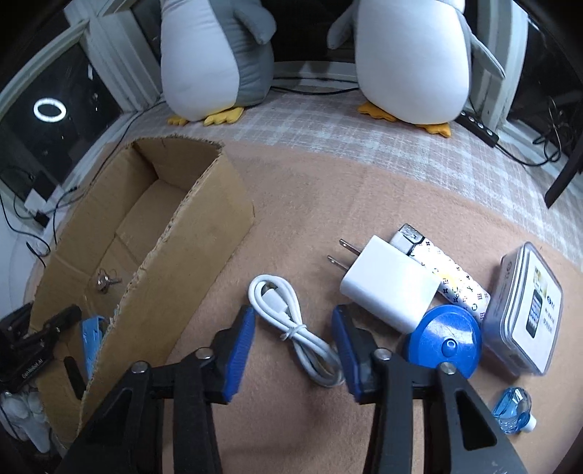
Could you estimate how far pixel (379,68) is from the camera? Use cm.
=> Estimated at 14.2cm.
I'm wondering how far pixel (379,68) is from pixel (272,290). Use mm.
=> 211mm
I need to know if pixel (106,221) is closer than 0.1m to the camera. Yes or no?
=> No
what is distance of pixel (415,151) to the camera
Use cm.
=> Its depth is about 17.1cm.
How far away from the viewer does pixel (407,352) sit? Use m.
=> Looks like 0.099m.
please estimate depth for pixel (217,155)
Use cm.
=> 11.5cm or so.
